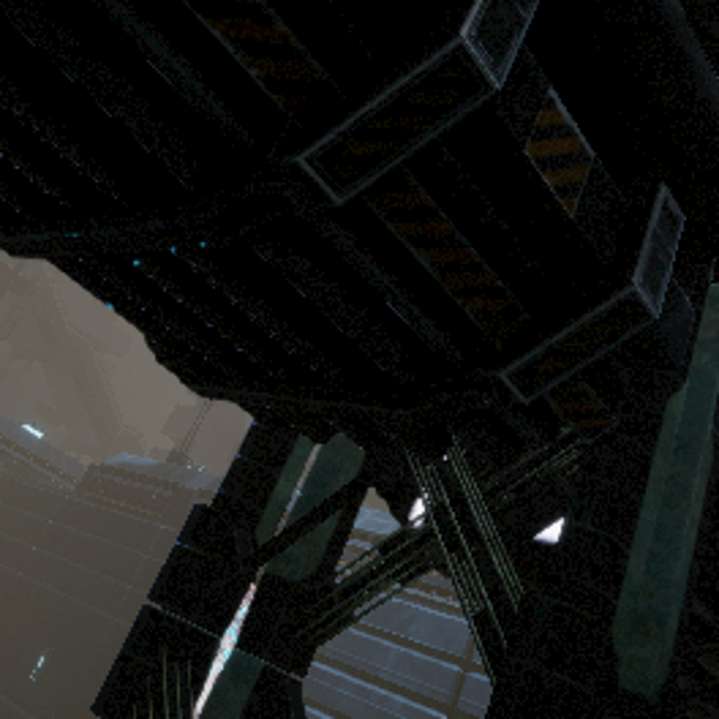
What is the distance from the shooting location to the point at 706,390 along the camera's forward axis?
17.1 feet

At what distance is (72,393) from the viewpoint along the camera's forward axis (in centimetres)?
5582

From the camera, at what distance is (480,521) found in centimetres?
478

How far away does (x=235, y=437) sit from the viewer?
5241cm

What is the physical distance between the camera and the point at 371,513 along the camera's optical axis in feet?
81.2

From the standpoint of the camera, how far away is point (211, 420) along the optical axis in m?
54.4

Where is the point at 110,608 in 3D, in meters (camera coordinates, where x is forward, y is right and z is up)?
(27.81, -7.39, -7.14)

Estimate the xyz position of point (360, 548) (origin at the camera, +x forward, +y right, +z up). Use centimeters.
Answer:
(2384, 6, -470)

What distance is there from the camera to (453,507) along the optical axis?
4859 mm

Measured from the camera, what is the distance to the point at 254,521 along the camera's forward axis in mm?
6095

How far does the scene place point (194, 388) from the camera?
4917 mm

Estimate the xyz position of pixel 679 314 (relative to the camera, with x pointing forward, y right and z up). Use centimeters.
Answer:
(397, 147, 23)
